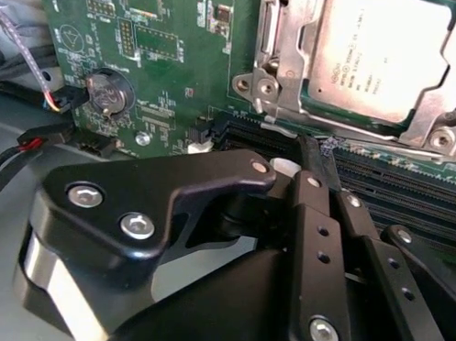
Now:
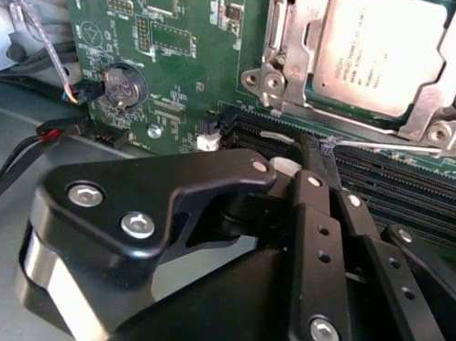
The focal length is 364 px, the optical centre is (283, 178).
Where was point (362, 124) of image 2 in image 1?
[361, 130]
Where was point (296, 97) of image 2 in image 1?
[291, 103]
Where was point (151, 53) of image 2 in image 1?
[136, 58]
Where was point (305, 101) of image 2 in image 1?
[301, 107]
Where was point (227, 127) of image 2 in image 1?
[218, 135]
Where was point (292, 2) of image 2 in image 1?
[285, 3]
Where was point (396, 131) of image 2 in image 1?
[397, 137]
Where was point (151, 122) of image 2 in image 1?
[139, 129]
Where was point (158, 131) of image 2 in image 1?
[146, 138]
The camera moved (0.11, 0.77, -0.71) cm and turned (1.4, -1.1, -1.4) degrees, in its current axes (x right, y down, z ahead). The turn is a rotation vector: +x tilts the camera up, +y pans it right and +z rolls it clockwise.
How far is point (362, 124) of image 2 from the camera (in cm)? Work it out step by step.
Same point in image 1: (361, 130)
Lens distortion: small
Corrected for the turn = (361, 130) rotated by (-1.4, 1.1, 1.4) degrees = (369, 141)
Shift in y = 141 - 124 = 17 px
Pixels from centre = 141 - 178 = -37 px
Depth = (focal length * move down - pixels from centre * move ahead) / shift = (364 * 0.77 - (-37) * (-0.71)) / 17 = (280.28 - 26.27) / 17 = 254.01 / 17 = 14.9 cm
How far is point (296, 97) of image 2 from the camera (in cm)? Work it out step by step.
Same point in image 1: (291, 103)
Lens distortion: small
Corrected for the turn = (291, 103) rotated by (-1.4, 1.1, 1.4) degrees = (300, 112)
Shift in y = 112 - 97 = 15 px
Pixels from centre = 112 - 178 = -66 px
Depth = (focal length * move down - pixels from centre * move ahead) / shift = (364 * 0.77 - (-66) * (-0.71)) / 15 = (280.28 - 46.86) / 15 = 233.42 / 15 = 15.6 cm
